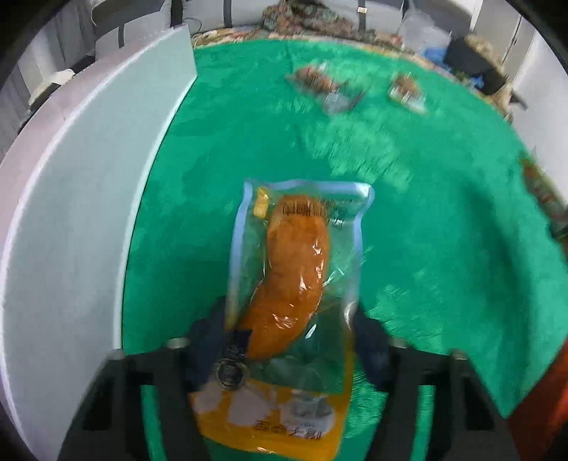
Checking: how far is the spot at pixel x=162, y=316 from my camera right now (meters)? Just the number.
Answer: 0.120
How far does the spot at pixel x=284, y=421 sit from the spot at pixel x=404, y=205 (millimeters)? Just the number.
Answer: 173
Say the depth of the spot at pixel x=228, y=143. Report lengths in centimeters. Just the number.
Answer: 17.9
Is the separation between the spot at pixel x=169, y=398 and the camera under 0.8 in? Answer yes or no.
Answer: No.
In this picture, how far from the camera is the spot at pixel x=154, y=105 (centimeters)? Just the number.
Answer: 14.7
